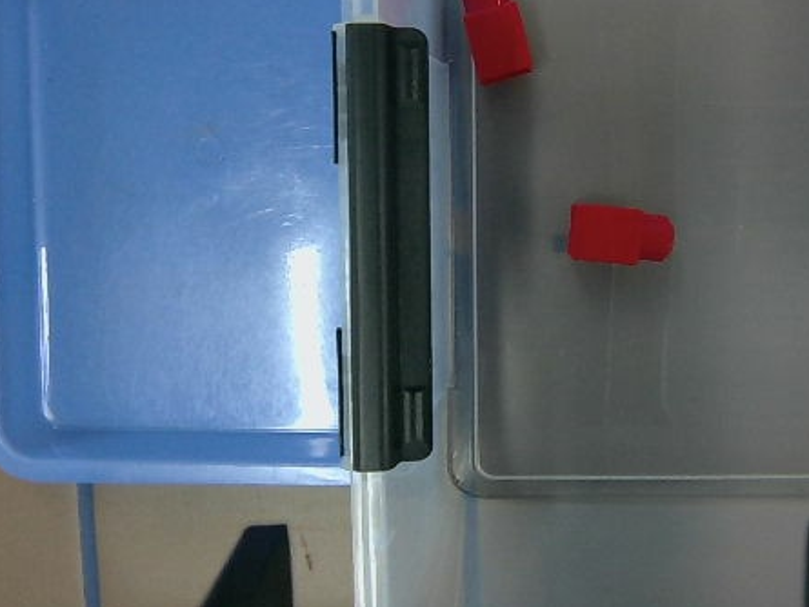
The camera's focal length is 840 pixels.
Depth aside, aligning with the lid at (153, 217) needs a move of 216 millimeters left and 27 millimeters up.
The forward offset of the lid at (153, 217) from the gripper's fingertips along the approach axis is 356 millimeters.
